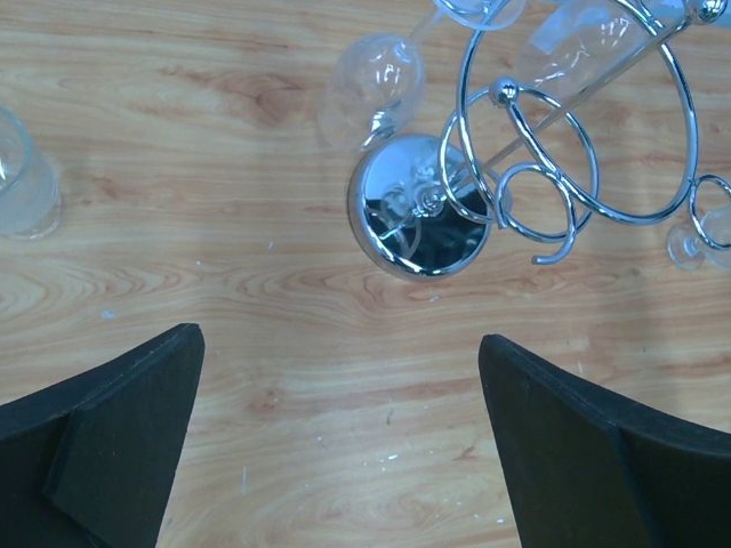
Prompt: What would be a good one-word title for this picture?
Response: Glassware

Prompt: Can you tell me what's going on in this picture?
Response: Two dark gripper fingers reach over a wood-grain surface where a shiny metal rack stands among several clear glasses.

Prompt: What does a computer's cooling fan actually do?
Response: It moves air through the computer to carry heat away from its parts.

Prompt: Which one is closer to the lens, the rack at [396, 234] or the point at [141, 507], in this image? Reply in plain English.
Response: The point at [141, 507] is the nearer one.

Prompt: From the camera, how far is the table at [305, 388] (centimetres)? Reply in plain English.
Response: The camera is 42.6 cm from the table at [305, 388].

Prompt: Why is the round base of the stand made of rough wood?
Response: It isn't; it's shiny, mirror-like metal.

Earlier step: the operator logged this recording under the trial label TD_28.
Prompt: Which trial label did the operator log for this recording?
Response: The operator logged it under the trial label TD_28.

